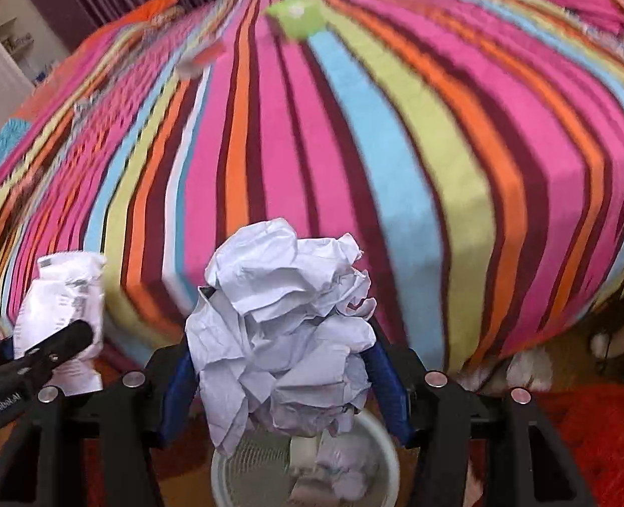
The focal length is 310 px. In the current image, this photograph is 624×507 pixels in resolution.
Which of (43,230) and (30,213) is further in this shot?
(30,213)

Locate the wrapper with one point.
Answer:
(65,307)

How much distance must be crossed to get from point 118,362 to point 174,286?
0.549ft

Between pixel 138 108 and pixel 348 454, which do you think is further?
pixel 348 454

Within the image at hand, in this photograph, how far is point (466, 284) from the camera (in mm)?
185

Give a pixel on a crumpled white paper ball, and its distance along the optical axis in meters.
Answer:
[281,327], 0.086 meters

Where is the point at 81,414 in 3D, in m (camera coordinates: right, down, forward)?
(-0.059, 0.043, 0.055)

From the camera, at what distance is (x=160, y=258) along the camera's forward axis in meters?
0.202

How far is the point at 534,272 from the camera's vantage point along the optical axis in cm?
18.1

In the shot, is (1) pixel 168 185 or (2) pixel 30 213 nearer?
(1) pixel 168 185

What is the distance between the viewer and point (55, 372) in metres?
0.127

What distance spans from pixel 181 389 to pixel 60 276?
161mm

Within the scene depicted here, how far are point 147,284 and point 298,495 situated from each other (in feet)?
1.515

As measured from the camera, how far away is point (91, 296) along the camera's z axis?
0.167 m

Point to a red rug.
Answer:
[600, 452]

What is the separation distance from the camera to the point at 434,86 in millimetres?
195

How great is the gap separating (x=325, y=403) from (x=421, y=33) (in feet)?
1.119

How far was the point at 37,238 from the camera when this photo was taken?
29.9cm

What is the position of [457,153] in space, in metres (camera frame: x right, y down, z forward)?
(0.090, -0.059, 0.164)

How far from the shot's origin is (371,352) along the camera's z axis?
0.094 m
